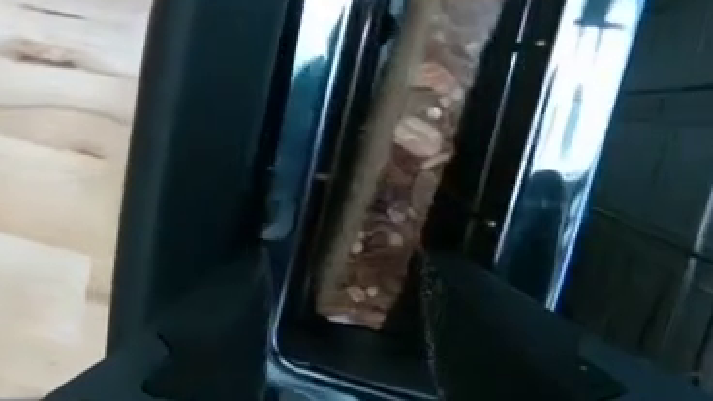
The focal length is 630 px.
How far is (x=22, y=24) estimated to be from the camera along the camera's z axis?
0.251m

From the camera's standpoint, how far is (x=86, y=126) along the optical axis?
0.258 m

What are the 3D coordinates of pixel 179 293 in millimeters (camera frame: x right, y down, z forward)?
(-29, 15, 101)

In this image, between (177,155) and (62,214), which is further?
(62,214)

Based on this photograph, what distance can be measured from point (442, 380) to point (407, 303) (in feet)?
0.114

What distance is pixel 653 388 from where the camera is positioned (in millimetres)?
65

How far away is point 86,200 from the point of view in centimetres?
26.3

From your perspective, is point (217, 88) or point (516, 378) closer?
point (516, 378)

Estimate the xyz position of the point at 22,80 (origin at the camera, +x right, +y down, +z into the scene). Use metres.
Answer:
(-0.146, -0.052, 0.255)

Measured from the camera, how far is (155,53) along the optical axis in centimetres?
9.4

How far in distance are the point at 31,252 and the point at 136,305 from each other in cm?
20.1

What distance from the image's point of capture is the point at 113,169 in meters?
0.261

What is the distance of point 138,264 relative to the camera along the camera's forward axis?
0.098 metres

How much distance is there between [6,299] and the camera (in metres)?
0.271

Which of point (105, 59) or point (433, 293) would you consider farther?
point (105, 59)

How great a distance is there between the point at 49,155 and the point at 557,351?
24.8 cm

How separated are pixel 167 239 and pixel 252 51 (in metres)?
0.033
